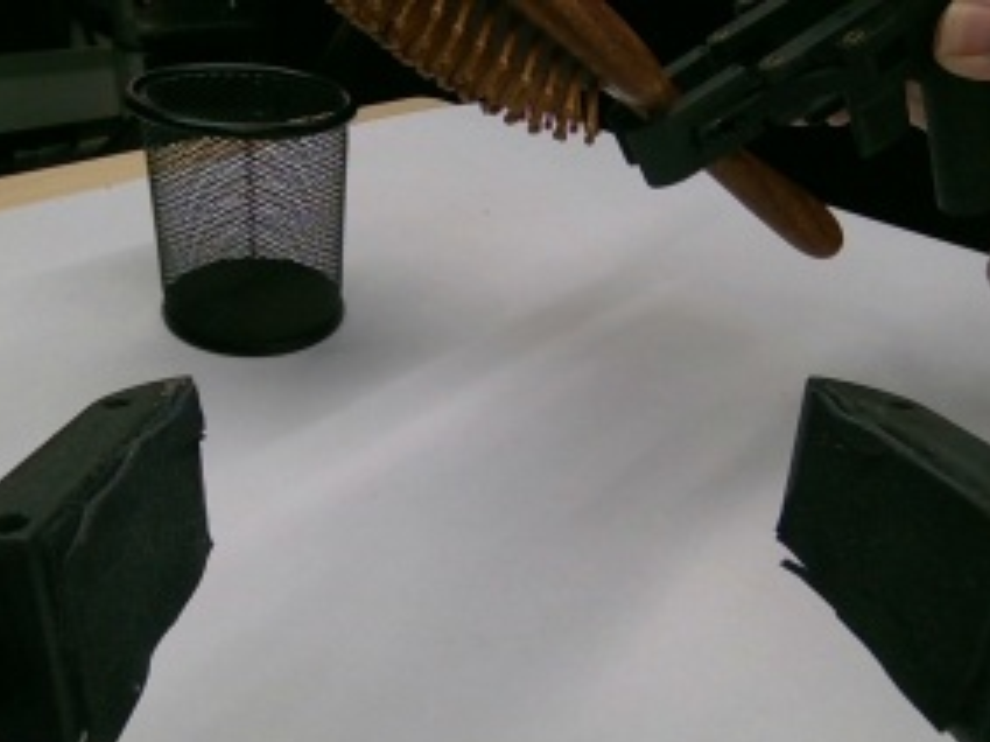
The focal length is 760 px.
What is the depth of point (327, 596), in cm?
23.3
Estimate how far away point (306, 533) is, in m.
0.253
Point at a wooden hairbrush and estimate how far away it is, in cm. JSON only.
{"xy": [526, 57], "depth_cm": 20.8}
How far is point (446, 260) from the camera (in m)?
0.424
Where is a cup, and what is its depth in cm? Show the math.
Position in the image: (239, 313)
Edges: (241, 64), (241, 355)
Apparent size = 355 − 64 = 291 px
Real size ≈ 12.8 cm
Distance = focal length × real size / apparent size = 760 × 12.8 / 291 = 33.4 cm
